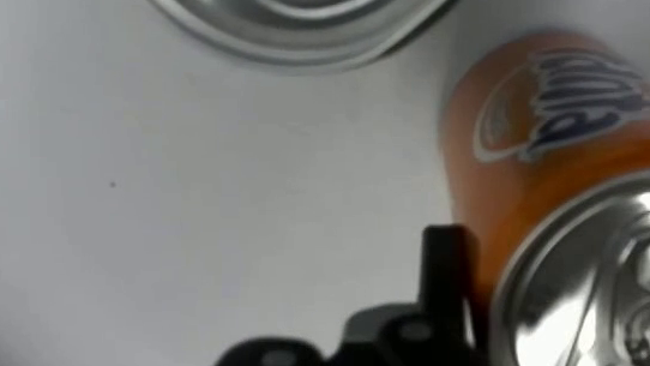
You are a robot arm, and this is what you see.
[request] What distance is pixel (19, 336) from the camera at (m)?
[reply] About 0.254 meters.
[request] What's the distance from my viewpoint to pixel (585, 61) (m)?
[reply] About 0.181 meters.
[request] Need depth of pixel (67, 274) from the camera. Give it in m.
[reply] About 0.251 meters.
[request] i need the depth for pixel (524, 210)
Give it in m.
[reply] About 0.135 meters.
